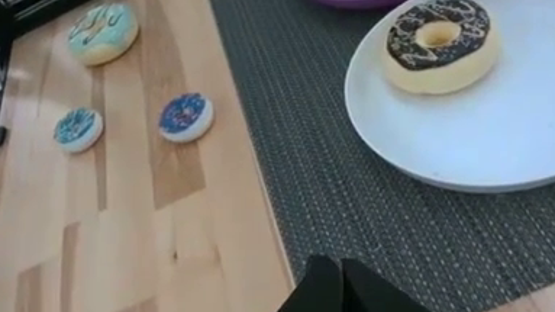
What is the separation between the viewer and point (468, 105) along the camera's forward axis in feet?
1.057

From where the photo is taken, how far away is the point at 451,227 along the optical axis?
0.279m

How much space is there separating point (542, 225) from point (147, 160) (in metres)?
0.311

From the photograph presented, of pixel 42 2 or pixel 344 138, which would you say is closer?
pixel 344 138

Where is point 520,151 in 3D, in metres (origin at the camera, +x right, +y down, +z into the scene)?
(0.151, -0.003, 0.287)

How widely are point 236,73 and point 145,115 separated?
0.097 meters

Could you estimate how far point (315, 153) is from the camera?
353 millimetres

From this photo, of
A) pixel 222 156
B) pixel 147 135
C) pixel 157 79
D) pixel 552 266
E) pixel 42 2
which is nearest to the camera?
pixel 552 266

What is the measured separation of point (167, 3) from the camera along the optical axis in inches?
22.60

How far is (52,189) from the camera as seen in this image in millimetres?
441

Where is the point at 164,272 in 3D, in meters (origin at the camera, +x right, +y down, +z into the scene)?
(-0.082, 0.084, 0.337)

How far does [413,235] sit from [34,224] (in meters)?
0.331

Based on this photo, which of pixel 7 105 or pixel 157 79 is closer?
pixel 157 79

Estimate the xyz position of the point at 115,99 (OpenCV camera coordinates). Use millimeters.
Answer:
(-166, -57, 493)

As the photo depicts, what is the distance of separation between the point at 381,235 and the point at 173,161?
196 mm

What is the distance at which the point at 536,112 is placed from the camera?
30.0cm

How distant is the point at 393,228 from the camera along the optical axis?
29.3 centimetres

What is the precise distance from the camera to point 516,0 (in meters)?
0.359

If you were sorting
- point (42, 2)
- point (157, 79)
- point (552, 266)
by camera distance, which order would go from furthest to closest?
1. point (42, 2)
2. point (157, 79)
3. point (552, 266)

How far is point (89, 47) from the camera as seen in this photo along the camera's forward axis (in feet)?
1.730

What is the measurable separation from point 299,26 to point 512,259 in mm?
289

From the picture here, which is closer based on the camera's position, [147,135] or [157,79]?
[147,135]

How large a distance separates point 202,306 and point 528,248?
0.205m
